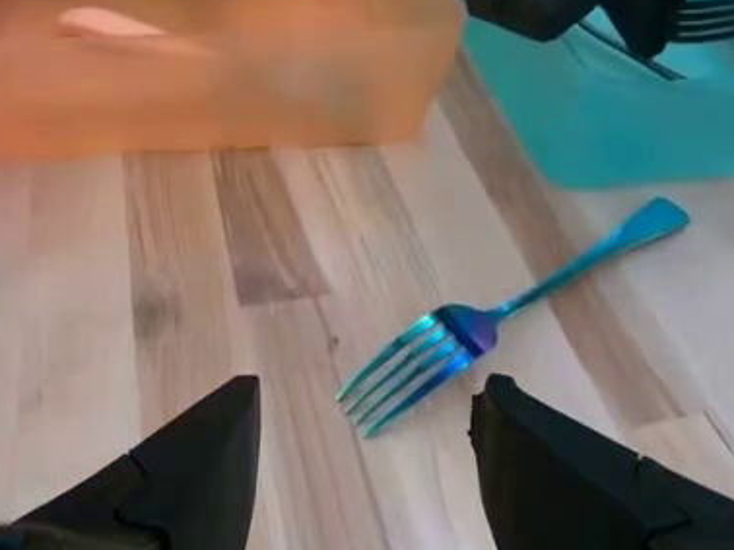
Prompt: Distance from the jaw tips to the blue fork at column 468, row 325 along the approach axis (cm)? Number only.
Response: 12.5

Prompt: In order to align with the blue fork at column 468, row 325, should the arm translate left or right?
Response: right

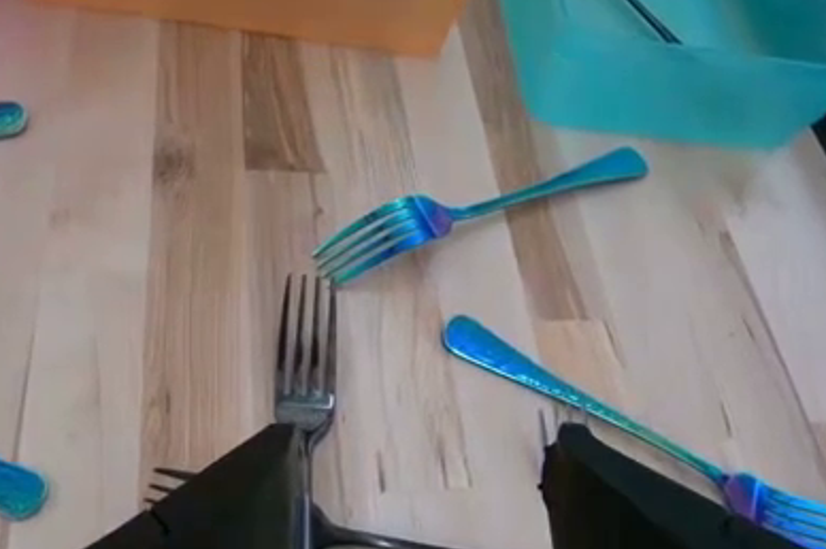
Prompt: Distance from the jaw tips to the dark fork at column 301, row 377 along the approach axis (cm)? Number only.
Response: 16.9

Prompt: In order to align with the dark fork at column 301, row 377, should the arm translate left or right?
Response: left

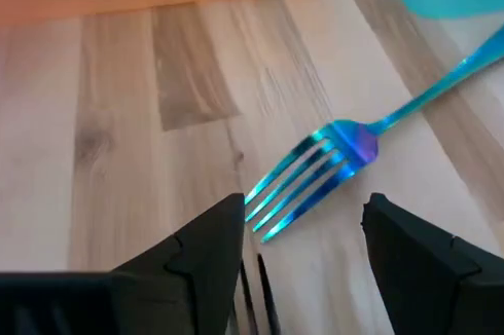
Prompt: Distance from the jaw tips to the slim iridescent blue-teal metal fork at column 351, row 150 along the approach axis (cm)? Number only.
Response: 3.3

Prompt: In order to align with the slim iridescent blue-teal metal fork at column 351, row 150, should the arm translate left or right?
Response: right

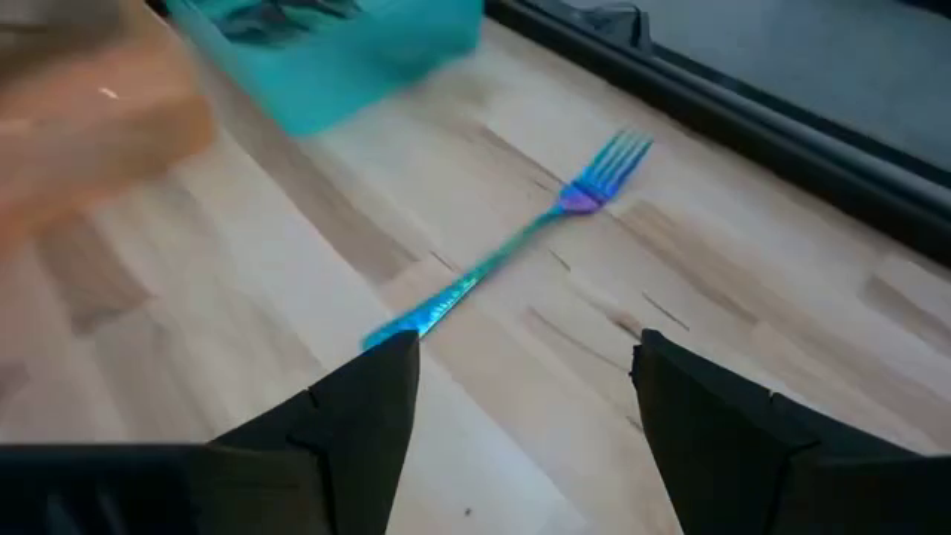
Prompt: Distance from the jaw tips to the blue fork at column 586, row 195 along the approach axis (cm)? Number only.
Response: 18.6

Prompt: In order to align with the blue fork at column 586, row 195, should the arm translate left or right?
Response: right

